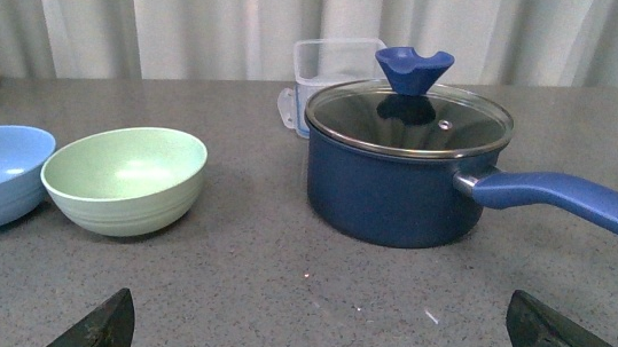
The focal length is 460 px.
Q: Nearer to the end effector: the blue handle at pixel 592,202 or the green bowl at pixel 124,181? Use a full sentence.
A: Between the green bowl and the blue handle at pixel 592,202, the closer to the fingers is the blue handle.
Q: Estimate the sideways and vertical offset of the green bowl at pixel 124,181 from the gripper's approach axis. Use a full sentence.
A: The sideways and vertical offset from the gripper's axis to the green bowl at pixel 124,181 is 5.8 inches left and 5.1 inches down.
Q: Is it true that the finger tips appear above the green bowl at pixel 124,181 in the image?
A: No.
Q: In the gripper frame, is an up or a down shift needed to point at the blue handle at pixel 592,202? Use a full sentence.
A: In the gripper frame, the vertical direction toward the blue handle at pixel 592,202 is down.
